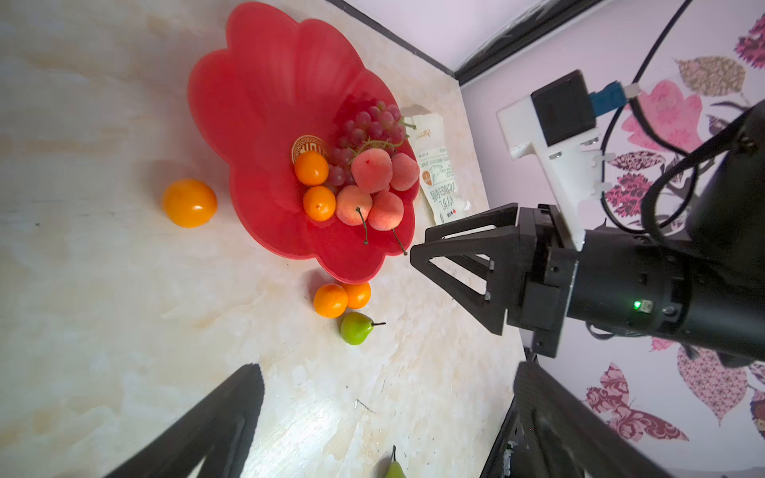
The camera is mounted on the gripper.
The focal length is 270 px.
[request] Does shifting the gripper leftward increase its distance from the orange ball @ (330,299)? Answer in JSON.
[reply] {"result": false}
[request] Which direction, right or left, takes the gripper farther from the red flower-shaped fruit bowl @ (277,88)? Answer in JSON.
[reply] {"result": "right"}
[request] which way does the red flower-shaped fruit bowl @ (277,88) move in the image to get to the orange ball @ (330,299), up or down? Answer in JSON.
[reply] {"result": "down"}
